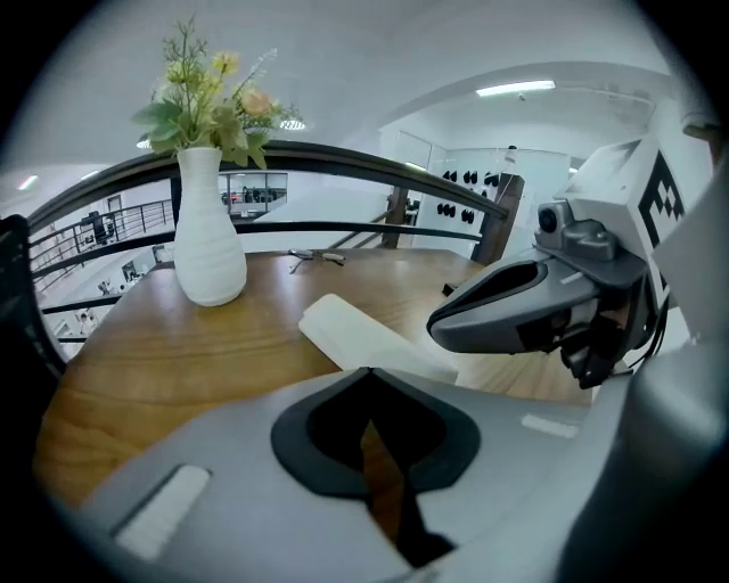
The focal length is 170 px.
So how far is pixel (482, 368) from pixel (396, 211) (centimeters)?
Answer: 225.5 centimeters
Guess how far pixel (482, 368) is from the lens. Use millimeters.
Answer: 166 millimeters
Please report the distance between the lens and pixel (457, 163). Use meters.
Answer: 2.874 meters
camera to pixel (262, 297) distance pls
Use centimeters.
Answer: 22.8 centimeters
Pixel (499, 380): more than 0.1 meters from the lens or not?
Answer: Yes
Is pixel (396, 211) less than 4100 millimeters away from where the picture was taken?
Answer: Yes
